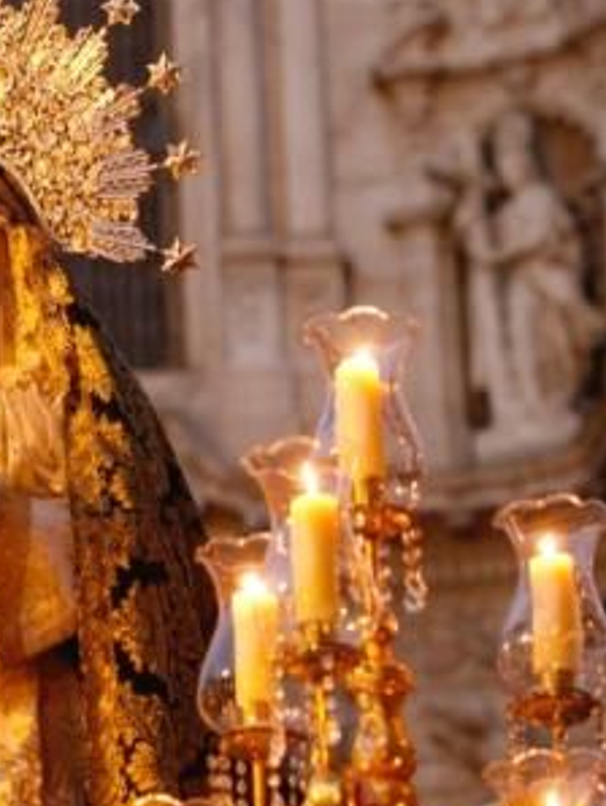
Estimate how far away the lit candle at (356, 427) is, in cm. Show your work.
Opposite edges: (359, 349), (359, 488)
Actual span: about 21.8 cm
Span in the image = 488 - 349 = 139 px
Focal length: about 9340 px
Depth = focal length * actual span / span in the image = 9340 * 21.8 / 139 = 1464.8 cm
